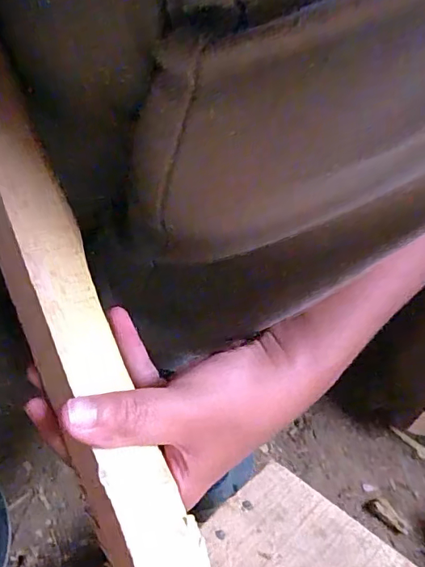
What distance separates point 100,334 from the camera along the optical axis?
0.22 metres

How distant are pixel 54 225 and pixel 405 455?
1.209 feet

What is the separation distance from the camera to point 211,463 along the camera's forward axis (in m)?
0.23

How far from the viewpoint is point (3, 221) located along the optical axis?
21.6 centimetres

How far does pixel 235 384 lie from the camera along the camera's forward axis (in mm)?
238

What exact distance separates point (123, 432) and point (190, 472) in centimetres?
5.4

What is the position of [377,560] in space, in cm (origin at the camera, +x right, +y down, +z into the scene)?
(9.2, 15.4, 26.7)

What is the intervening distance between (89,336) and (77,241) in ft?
0.14

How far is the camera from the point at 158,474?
0.21m

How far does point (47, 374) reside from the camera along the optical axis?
20.9cm

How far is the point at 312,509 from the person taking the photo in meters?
0.29

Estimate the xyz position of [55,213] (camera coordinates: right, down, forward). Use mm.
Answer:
(-70, -28, 227)

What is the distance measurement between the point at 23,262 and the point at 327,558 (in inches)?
8.81

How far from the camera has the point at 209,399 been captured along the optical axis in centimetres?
22.6

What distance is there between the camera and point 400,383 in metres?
0.46

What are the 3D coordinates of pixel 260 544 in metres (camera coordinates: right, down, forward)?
(0.028, 0.148, 0.266)
